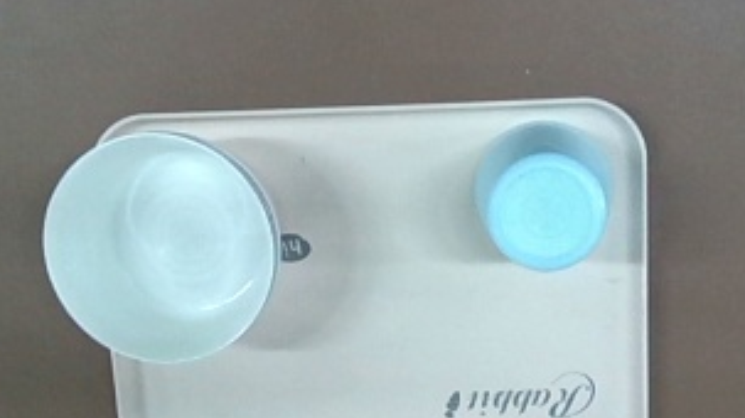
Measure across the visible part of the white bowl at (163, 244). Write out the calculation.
True size ≈ 11.9 cm
Opposite edges: (76, 162), (244, 330)
Size in pixels = √((244 − 76)² + (330 − 162)²) = 238 px
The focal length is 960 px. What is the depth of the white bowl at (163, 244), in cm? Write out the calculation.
Distance = focal length × true size / size in pixels = 960 × 11.9 / 238 = 48.0 cm
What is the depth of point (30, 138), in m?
0.533
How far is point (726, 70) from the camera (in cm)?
51.3
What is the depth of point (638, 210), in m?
0.527
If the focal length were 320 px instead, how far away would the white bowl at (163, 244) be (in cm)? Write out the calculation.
Distance = focal length × true size / size in pixels = 320 × 11.9 / 238 = 16.0 cm
